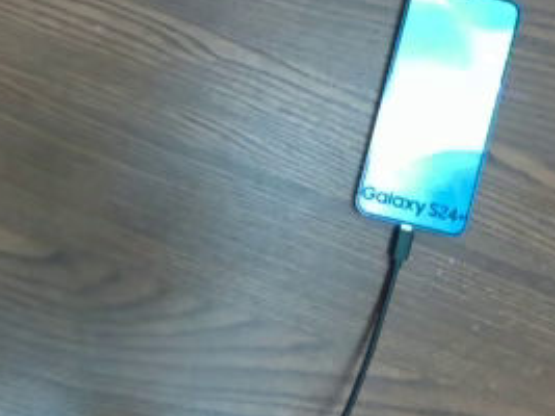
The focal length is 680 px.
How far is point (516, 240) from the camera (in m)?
0.450
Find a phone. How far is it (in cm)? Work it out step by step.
Pixel: (456, 23)
Endpoints: (383, 93), (492, 120)
Apparent size = √((492 - 383)² + (120 - 93)²) = 112 px
True size ≈ 7.4 cm
Distance = focal length · true size / apparent size = 680 · 7.4 / 112 = 44.9 cm
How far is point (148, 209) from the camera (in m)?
0.427
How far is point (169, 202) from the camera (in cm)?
42.8
